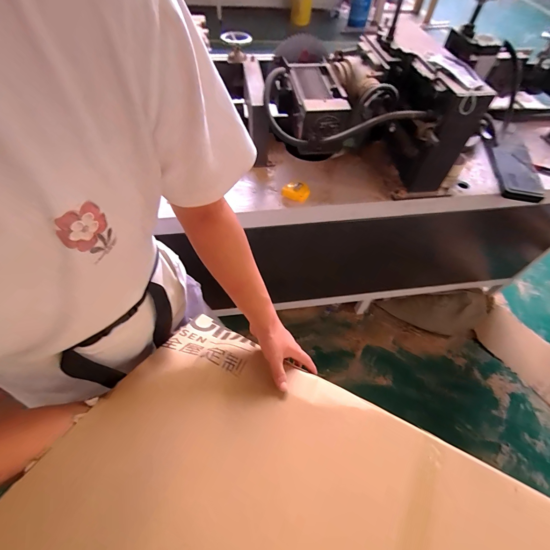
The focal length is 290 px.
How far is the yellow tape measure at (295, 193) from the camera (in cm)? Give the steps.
Edge pixels: (281, 192), (310, 192)
Actual size ≈ 9.0 cm
Size in the image = 310 − 281 = 29 px
Depth = focal length × actual size / size in the image = 290 × 9.0 / 29 = 90.0 cm
